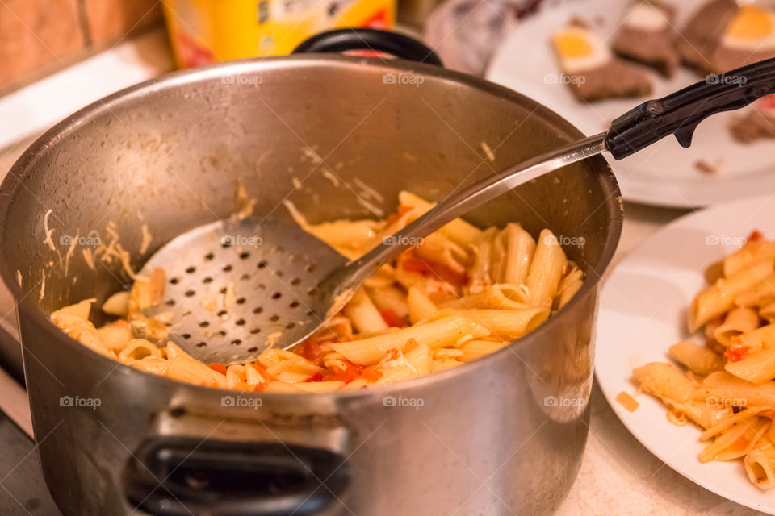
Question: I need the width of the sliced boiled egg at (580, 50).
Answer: about 33 millimetres

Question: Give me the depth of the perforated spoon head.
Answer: about 534 millimetres

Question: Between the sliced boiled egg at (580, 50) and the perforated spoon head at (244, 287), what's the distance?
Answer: about 270 millimetres

